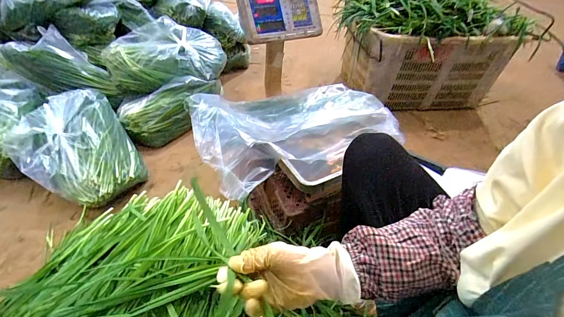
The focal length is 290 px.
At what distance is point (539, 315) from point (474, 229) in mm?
121

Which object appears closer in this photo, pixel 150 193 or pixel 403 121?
pixel 150 193

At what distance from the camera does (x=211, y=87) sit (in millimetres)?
1256

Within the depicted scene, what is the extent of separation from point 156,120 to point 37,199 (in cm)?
44.2

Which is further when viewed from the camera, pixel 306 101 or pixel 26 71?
pixel 26 71

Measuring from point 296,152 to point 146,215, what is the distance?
1.271 ft

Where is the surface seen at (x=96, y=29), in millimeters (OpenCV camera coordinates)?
(-746, -520, 1187)

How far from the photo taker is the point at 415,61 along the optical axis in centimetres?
118.7

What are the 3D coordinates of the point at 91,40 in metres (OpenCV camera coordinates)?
(-0.780, -0.485, 1.209)

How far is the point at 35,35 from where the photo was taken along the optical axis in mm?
1143

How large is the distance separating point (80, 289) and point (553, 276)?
636 millimetres

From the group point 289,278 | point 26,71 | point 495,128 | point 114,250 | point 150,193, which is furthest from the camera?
point 495,128

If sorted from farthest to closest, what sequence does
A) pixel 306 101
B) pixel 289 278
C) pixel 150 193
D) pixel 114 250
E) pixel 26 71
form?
pixel 26 71 > pixel 150 193 > pixel 306 101 > pixel 114 250 > pixel 289 278

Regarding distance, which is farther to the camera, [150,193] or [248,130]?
[150,193]

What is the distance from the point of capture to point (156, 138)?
114.8cm

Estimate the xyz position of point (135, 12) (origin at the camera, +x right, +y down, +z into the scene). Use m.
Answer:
(-0.651, -0.648, 1.306)

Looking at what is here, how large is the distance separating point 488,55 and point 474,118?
1.032 feet

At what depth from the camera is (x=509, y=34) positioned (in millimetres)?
1144

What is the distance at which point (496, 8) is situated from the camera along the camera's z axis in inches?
47.37

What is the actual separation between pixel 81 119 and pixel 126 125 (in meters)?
0.191

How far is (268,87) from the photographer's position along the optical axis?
1055 millimetres

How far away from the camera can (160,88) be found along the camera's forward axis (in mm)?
1183

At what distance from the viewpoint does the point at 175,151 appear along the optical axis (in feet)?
3.723
